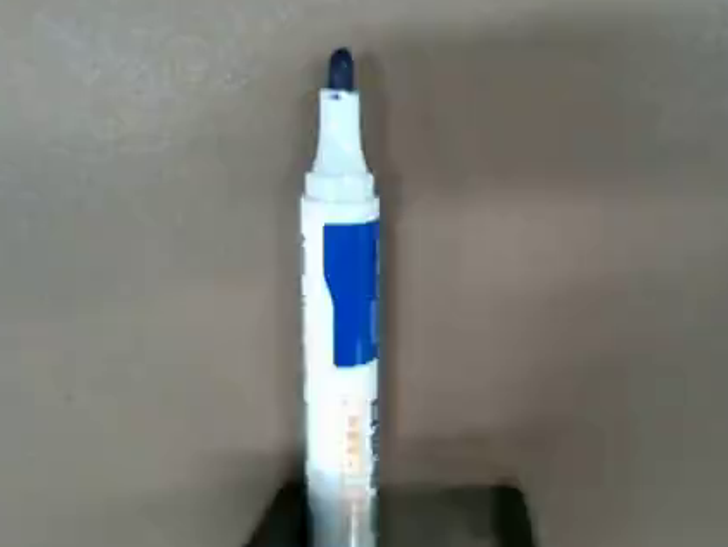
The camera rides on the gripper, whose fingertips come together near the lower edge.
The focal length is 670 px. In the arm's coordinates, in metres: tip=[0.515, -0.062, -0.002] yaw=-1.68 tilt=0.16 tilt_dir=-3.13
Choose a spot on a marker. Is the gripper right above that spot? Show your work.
Marker: at (344, 382)
Going straight down, the gripper lands at: (402, 521)
Gap right in the picture ≈ -0.010 m
Gap up in the picture ≈ 0.042 m
Picture right, in the arm's axes = (cos(yaw), sin(yaw)) = (cos(-1.68), sin(-1.68)) = (-0.109, -0.994)
Picture up, in the arm's axes = (-sin(yaw), cos(yaw)) = (0.994, -0.109)
Move = gap right × picture right + gap up × picture up = -0.010 × (-0.109, -0.994) + 0.042 × (0.994, -0.109) = (0.043, 0.005) m
New position = tip + move = (0.515, -0.062) + (0.043, 0.005) = (0.558, -0.057) m
Distance to move = √(0.043² + 0.005²) = 0.043 m
Lined up (within 0.02 m)? 0.043 ≥ 0.02, so no
